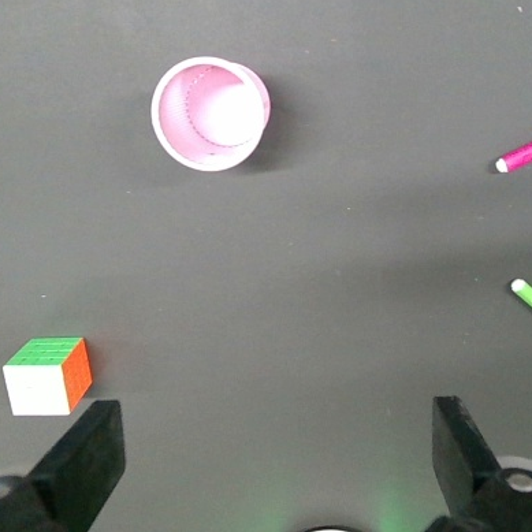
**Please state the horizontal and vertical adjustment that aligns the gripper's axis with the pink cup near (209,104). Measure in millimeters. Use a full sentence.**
To face the pink cup near (209,104) head-on, the hand should translate 90 millimeters to the left and 155 millimeters up.

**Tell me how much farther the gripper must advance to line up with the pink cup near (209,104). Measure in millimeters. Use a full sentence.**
The pink cup near (209,104) lies ahead of the gripper tips, along the gripper axis, by 363 millimeters.

